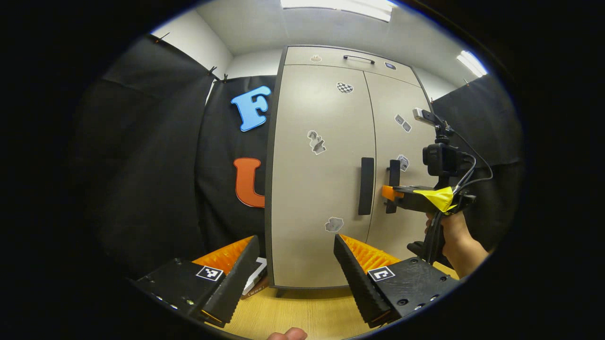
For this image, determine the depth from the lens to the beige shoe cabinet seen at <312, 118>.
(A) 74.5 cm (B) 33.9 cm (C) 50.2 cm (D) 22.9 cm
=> (B)
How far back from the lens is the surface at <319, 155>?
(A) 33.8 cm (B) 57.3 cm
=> (A)
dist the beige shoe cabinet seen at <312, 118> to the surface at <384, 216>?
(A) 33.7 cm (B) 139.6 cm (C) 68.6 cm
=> (A)
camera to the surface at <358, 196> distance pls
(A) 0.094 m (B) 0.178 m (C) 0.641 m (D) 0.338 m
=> (D)
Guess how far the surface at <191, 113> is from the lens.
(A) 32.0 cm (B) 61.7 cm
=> (B)
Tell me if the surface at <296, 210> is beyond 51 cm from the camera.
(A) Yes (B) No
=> (B)
